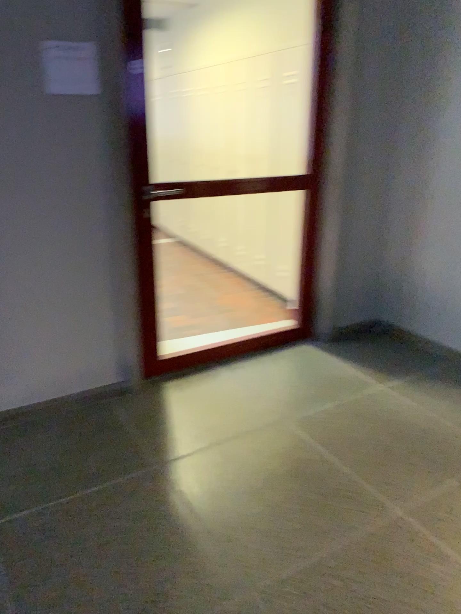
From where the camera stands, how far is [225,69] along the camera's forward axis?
4.64 m

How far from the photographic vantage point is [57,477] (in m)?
2.10

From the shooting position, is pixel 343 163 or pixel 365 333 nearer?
pixel 343 163

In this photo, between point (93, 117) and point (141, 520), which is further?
point (93, 117)

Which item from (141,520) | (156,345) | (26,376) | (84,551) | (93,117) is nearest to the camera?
(84,551)

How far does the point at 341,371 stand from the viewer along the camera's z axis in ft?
9.92

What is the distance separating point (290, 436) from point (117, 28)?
1977mm

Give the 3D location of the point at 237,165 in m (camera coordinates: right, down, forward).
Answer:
(0.08, -1.24, 4.69)

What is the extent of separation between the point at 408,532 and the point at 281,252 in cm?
263

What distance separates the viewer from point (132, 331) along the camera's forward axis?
2670mm

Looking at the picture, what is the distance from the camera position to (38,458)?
221 centimetres

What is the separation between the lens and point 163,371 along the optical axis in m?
2.95

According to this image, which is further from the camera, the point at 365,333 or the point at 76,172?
the point at 365,333

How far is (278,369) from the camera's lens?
3.06m

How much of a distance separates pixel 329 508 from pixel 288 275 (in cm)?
239

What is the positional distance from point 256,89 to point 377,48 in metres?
1.33

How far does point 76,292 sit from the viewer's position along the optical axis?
2.49 m

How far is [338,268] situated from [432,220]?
64 cm

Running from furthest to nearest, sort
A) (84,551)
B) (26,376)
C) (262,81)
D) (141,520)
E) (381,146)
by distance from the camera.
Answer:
(262,81)
(381,146)
(26,376)
(141,520)
(84,551)

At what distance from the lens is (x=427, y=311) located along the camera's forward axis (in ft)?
10.9

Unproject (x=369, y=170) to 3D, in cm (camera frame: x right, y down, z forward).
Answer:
(90, -83, 326)

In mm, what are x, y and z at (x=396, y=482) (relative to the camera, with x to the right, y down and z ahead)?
(683, 746, 2088)

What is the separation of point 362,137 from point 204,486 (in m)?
2.25
